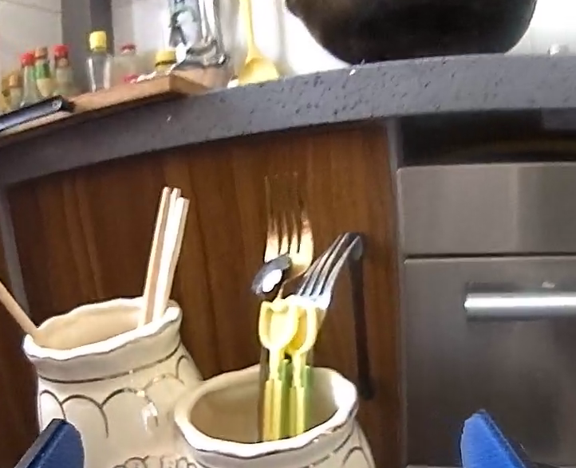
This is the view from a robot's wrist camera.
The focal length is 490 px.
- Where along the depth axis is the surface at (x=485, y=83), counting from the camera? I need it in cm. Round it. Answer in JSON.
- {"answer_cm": 34}
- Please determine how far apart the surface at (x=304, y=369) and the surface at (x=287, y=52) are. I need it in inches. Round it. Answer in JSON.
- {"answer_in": 35}
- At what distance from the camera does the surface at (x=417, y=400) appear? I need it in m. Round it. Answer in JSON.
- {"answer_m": 0.43}
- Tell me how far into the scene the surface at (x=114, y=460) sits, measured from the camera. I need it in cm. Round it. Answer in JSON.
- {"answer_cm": 19}
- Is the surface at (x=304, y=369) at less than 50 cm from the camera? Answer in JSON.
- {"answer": true}
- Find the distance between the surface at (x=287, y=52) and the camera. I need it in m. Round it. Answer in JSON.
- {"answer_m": 0.99}
